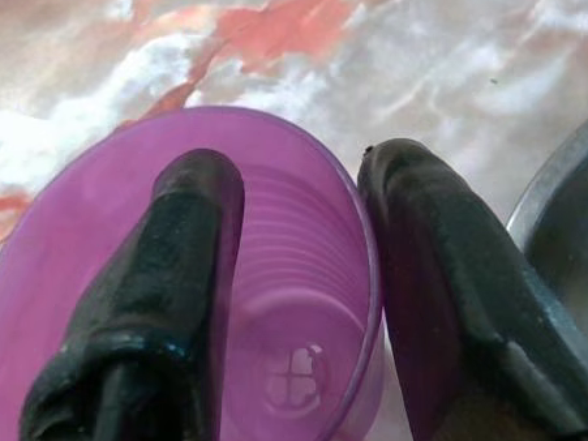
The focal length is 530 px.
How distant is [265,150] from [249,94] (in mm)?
110

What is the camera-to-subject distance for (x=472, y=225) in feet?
0.235

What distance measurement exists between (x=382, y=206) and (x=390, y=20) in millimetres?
152

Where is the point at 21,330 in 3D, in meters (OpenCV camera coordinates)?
(-0.056, 0.022, 0.107)

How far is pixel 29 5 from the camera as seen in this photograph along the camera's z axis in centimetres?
29.5

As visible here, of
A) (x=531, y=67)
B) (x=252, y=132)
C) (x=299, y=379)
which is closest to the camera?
(x=252, y=132)

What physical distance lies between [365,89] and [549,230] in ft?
0.310

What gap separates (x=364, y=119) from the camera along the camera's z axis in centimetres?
19.6

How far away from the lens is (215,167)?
0.294 feet

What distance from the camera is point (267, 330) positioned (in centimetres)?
16.3

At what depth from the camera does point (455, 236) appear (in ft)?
0.227

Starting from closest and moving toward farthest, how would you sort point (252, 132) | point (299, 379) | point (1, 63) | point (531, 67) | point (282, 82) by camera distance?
point (252, 132), point (299, 379), point (531, 67), point (282, 82), point (1, 63)

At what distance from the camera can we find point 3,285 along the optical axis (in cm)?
10.9

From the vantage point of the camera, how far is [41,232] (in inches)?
4.51

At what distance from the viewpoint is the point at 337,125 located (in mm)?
198

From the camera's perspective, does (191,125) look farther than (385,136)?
No

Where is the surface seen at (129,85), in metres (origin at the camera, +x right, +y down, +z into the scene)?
(-0.075, -0.062, 0.240)

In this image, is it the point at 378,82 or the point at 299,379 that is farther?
the point at 378,82

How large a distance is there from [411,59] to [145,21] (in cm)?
13.6

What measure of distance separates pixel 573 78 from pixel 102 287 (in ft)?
0.578

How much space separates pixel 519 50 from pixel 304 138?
0.125 m

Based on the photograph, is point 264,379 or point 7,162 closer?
point 264,379

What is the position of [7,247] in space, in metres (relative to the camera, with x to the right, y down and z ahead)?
(-0.061, 0.006, 0.111)
